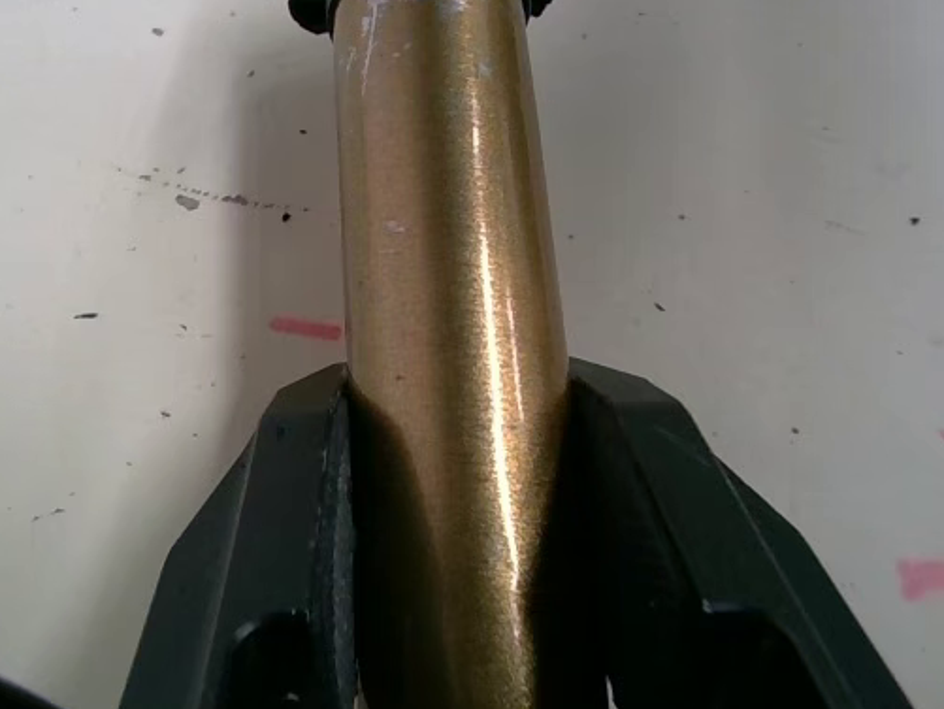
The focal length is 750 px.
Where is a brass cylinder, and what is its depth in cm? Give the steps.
Position in the image: (451, 283)
Endpoints: (349, 361), (563, 352)
Apparent size = sqrt((563 - 349)**2 + (361 - 352)**2) = 214 px
Actual size ~ 2.4 cm
Distance = focal length * actual size / apparent size = 750 * 2.4 / 214 = 8.4 cm
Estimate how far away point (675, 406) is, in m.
0.073
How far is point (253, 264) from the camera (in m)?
0.119
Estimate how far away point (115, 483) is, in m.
0.106
